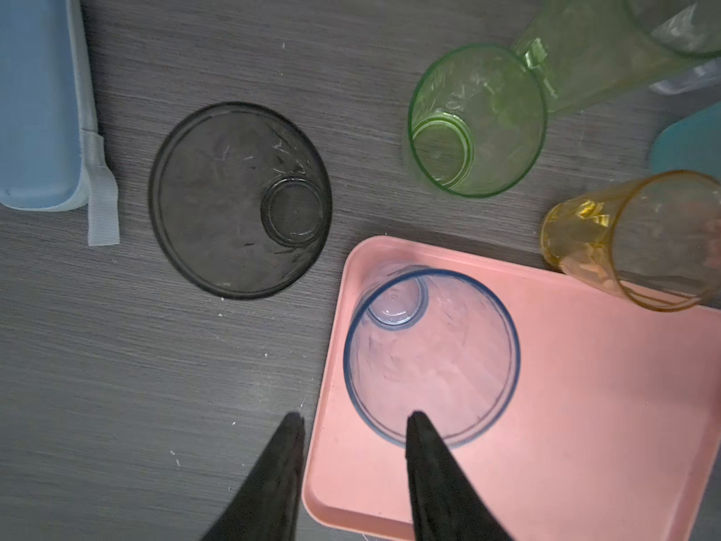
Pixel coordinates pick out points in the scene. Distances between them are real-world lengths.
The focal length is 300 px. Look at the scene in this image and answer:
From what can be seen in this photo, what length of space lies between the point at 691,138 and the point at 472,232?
17.6 centimetres

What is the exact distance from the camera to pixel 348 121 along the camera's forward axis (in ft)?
0.862

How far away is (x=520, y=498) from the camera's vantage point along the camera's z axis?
317 mm

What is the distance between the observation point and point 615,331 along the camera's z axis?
295 millimetres

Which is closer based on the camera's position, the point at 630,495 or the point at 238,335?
the point at 238,335

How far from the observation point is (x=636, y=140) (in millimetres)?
272

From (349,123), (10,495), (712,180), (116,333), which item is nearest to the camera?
(712,180)

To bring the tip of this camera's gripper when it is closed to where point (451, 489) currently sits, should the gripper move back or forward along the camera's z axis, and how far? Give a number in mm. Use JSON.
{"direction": "back", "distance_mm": 30}

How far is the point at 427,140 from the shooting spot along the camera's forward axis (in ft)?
0.866

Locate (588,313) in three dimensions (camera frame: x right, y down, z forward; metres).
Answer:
(0.214, 0.037, 0.292)

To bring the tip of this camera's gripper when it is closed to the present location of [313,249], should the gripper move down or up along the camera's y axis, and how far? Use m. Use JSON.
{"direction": "up", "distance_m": 0.057}

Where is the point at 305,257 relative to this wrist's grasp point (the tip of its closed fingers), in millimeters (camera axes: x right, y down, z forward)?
(-23, -53, 47)

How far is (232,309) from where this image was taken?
28.4 centimetres

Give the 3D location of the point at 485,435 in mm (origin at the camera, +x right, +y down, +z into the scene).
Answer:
(123, 151, 307)

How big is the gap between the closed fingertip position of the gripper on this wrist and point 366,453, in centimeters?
24.2

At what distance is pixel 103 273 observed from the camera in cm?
27.6

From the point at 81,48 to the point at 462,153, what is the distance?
1.048 ft

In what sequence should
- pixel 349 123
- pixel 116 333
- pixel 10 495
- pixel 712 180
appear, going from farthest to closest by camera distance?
pixel 10 495
pixel 116 333
pixel 349 123
pixel 712 180

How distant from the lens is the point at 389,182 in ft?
0.889

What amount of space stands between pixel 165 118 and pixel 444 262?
27.7cm

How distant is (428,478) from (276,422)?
0.267 m

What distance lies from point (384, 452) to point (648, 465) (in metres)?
0.263

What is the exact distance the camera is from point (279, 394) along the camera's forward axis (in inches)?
11.69

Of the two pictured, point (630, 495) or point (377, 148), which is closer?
point (377, 148)

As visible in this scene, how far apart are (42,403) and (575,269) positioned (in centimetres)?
49.5

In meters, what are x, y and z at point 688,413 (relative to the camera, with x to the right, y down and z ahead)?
(0.321, 0.131, 0.309)

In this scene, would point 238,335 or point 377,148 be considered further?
point 238,335
